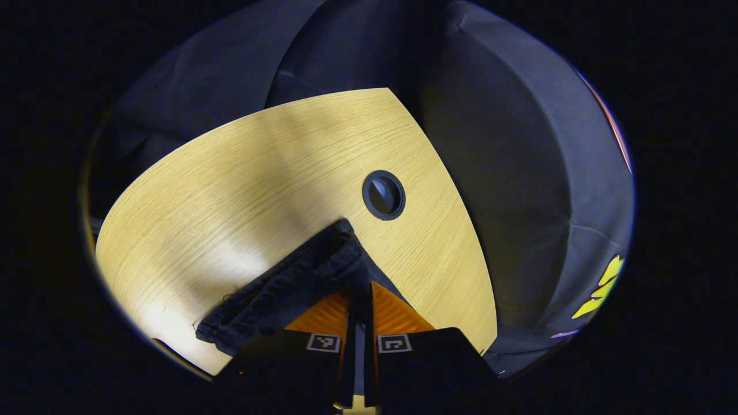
- How far away does pixel (x=462, y=290) sit from the point where this was shot?
(A) 10.5 inches (B) 6.4 inches (C) 28.3 inches (D) 17.2 inches
- A
- Along the viewing direction, how far away is pixel (x=339, y=328)?
(A) 5.8 inches (B) 2.9 inches (C) 1.5 inches
- B
- How far into the scene is pixel (x=309, y=83), counting from the camera?
(A) 7.1 inches (B) 11.8 inches
- B
- How far away from the viewer does pixel (x=501, y=233) sit?
(A) 10.3 inches (B) 28.4 inches (C) 17.1 inches
- A
- Camera-to-pixel (x=474, y=233) range?
(A) 11.9 inches (B) 6.3 inches
- A
